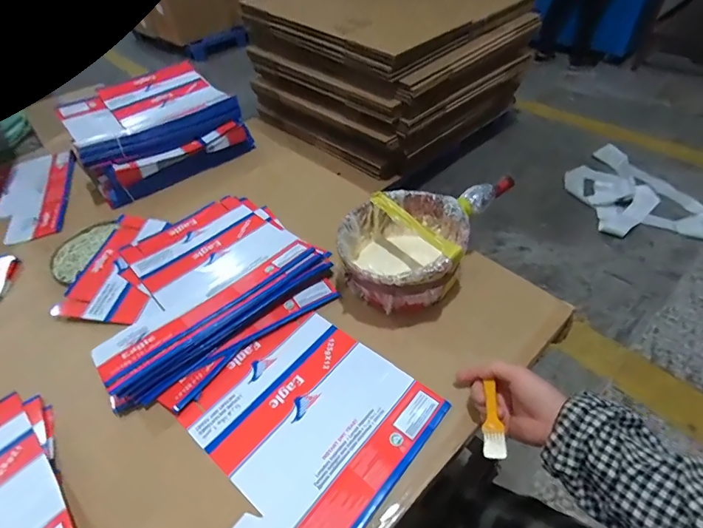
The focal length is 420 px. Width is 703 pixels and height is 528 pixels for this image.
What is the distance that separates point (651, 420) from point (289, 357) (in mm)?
1191

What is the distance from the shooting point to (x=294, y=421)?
0.524 meters

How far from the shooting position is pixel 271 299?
64.2 cm

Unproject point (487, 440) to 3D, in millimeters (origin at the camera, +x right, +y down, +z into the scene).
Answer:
(141, 183, 431)

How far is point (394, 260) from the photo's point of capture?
26.47 inches

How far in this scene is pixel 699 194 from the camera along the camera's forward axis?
1901mm

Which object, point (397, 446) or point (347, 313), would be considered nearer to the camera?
point (397, 446)

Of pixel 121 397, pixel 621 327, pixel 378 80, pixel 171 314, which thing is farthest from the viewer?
pixel 378 80

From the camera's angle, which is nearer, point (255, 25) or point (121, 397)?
point (121, 397)

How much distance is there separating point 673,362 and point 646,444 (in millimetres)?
1184

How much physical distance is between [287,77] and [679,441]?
213.7 cm

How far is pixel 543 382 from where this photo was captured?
1.507 ft

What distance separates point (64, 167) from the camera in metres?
1.009

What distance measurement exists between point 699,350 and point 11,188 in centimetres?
200.9

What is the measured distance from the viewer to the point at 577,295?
5.384ft

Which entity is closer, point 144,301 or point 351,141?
point 144,301

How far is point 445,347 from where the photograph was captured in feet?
1.955

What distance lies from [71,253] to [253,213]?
0.341 m

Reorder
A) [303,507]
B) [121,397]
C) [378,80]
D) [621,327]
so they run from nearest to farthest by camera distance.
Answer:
[303,507] < [121,397] < [621,327] < [378,80]

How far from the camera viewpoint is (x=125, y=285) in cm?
70.4

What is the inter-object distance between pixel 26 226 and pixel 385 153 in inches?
53.72

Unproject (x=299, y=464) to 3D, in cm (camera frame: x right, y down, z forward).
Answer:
(-6.1, 23.3, 48.5)

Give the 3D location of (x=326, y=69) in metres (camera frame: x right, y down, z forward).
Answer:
(-0.114, -0.893, 1.916)
